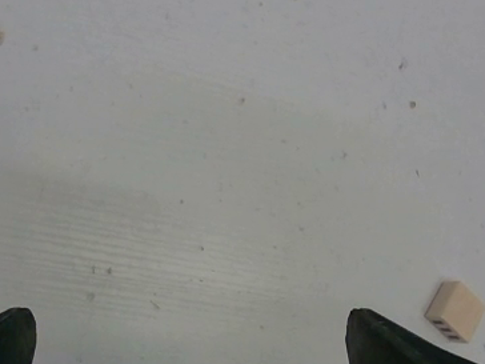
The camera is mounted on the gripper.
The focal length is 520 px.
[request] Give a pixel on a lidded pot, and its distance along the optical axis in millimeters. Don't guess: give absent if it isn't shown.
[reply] absent
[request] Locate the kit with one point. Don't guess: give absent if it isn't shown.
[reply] absent
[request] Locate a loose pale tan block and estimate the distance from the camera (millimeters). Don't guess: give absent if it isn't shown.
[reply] (x=455, y=311), 350 millimeters
